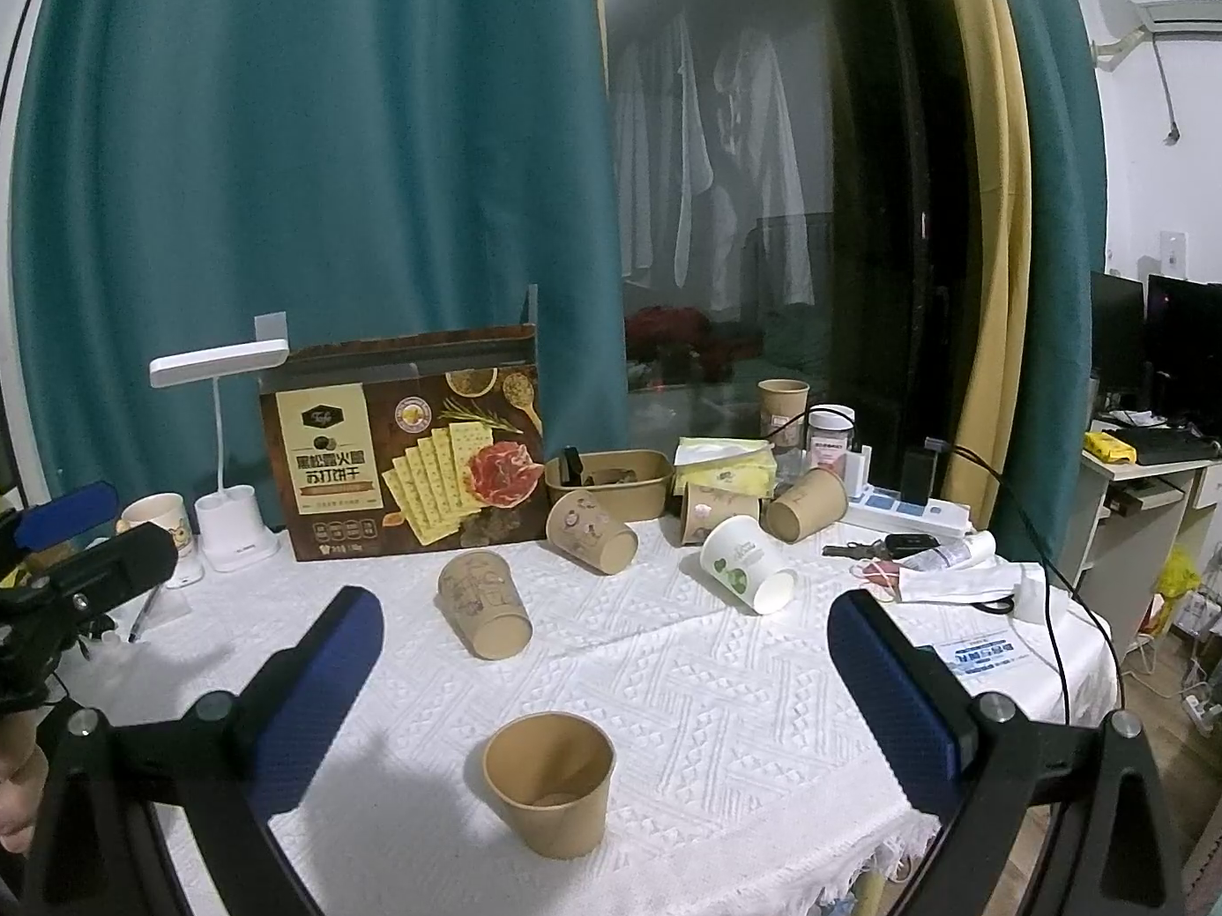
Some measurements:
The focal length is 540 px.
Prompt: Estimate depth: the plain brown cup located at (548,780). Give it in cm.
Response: approximately 29.3 cm

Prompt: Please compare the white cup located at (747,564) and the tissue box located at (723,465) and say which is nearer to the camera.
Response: the white cup

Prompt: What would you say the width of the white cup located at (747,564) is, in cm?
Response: approximately 6.4 cm

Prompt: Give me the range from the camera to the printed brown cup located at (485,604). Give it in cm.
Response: approximately 43.4 cm

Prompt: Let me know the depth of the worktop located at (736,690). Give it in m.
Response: approximately 0.389 m

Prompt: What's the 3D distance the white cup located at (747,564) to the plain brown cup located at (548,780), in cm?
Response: approximately 26.9 cm

